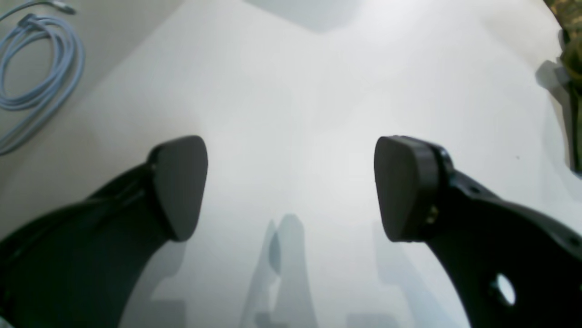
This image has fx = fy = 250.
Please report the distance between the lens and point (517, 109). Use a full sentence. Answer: Point (517, 109) appears at a camera distance of 8.4 inches.
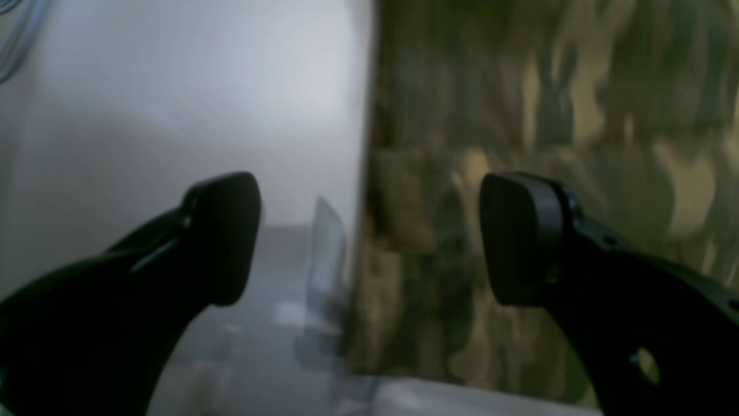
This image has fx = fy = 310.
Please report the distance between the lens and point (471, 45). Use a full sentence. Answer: Point (471, 45) appears at a camera distance of 5.4 inches.
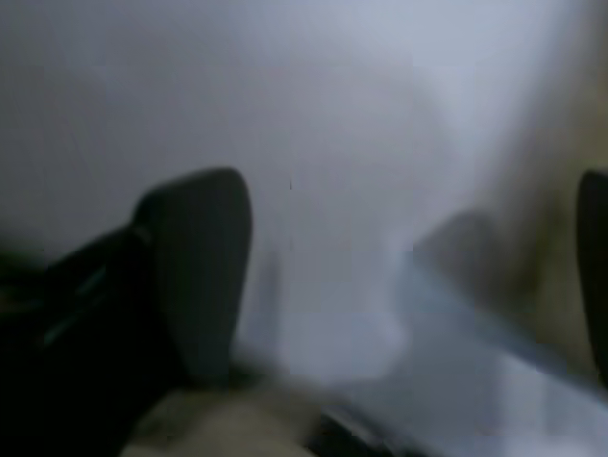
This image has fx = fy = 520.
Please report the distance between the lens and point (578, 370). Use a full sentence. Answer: Point (578, 370) appears at a camera distance of 4.8 inches.
